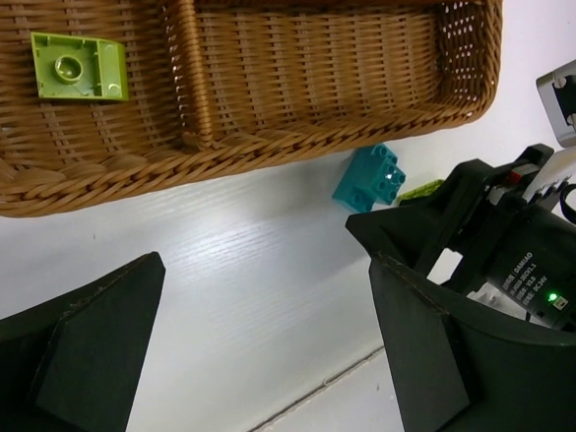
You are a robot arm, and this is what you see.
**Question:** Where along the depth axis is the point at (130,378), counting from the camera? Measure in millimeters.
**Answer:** 118mm

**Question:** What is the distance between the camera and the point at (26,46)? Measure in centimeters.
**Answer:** 20.7cm

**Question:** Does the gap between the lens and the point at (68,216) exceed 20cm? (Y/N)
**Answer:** Y

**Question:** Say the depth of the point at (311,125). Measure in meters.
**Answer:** 0.301m

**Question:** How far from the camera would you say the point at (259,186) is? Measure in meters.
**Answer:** 0.307m

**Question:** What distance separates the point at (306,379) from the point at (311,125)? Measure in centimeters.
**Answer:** 24.3cm

